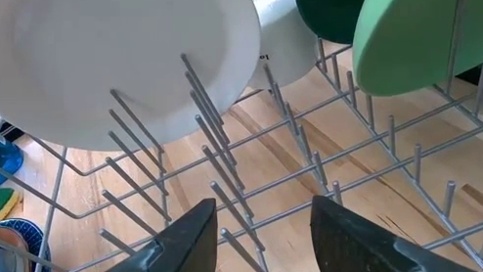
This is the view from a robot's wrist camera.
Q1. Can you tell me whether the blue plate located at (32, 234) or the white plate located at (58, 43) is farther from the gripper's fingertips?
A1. The blue plate.

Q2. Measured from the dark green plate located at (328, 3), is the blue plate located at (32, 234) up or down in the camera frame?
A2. Down.

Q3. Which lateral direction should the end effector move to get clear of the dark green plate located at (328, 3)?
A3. Left.

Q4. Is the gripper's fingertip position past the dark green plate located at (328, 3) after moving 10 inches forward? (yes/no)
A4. Yes.

